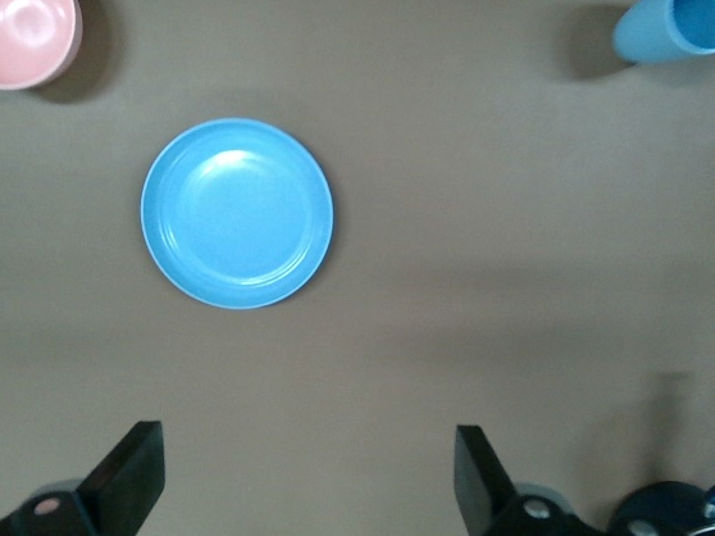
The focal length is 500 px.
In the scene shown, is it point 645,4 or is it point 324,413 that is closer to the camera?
point 645,4

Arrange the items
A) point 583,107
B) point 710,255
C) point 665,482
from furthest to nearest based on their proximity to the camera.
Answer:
1. point 665,482
2. point 710,255
3. point 583,107

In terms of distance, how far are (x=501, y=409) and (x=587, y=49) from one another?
414 mm

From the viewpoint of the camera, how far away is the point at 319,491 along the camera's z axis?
60.7 centimetres

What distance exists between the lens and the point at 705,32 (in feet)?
1.544

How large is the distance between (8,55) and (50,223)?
16.9cm

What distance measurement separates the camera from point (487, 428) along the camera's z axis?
0.603 metres

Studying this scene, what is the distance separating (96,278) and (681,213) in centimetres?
65.7

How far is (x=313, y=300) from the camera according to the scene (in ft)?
1.826

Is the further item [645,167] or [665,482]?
[665,482]

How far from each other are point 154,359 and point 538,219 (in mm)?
460

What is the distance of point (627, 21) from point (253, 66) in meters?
0.379

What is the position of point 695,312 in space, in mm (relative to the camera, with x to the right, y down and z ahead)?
(397, 52, 588)

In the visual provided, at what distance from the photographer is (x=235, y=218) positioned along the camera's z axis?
0.528 metres

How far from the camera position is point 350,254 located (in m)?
0.548

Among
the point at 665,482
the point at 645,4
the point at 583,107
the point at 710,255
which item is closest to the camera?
the point at 645,4

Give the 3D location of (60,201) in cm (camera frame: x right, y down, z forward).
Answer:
(-31.6, -7.0, 51.7)

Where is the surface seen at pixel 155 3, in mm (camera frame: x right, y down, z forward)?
(-203, -266, 483)

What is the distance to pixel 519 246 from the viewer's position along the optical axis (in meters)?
0.558

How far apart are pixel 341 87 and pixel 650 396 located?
515 millimetres

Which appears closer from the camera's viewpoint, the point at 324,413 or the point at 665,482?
the point at 324,413

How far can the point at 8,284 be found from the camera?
531 millimetres

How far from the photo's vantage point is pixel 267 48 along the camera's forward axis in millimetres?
499
